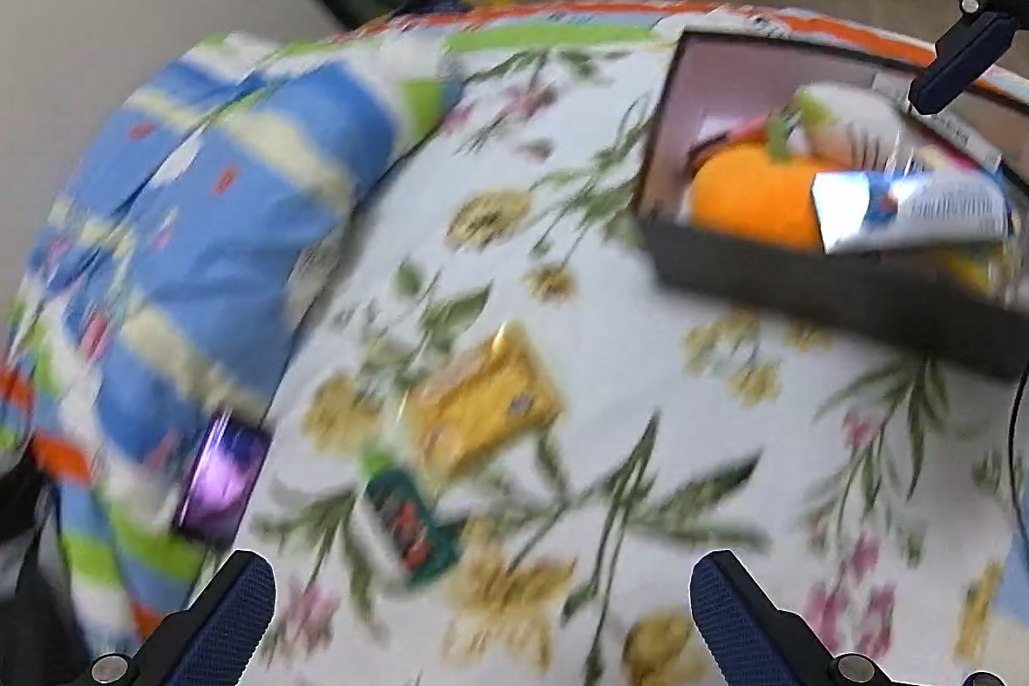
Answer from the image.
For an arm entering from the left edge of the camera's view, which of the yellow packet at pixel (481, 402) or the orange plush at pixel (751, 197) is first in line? the yellow packet
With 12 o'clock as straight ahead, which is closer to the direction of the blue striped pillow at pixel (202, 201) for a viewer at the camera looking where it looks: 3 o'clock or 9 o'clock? 9 o'clock
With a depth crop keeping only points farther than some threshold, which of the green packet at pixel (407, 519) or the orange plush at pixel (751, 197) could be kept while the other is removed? the green packet
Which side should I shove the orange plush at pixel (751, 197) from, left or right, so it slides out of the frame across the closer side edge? left
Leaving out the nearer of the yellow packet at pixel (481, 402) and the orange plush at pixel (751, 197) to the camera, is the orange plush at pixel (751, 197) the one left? no
